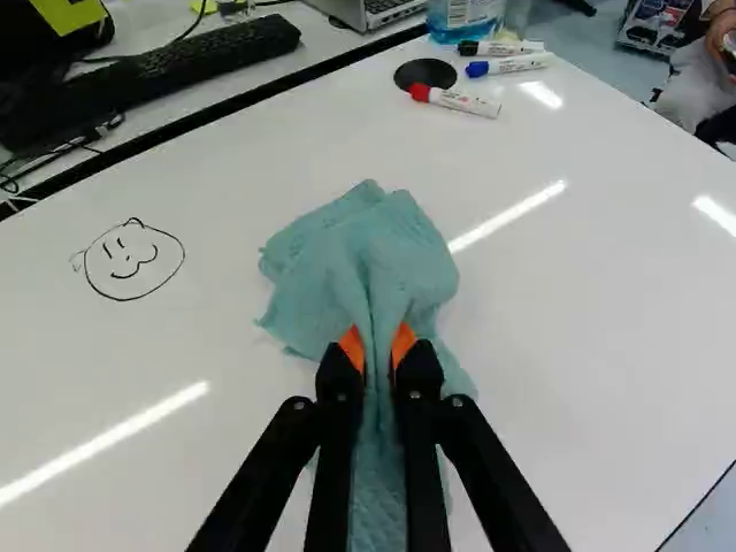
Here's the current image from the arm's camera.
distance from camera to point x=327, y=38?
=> That's 45.0cm.
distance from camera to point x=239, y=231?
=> That's 29.2cm.
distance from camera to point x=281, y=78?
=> That's 40.7cm.
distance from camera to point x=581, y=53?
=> That's 174.8cm.
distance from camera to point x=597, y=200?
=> That's 28.1cm.
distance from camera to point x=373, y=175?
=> That's 31.6cm.
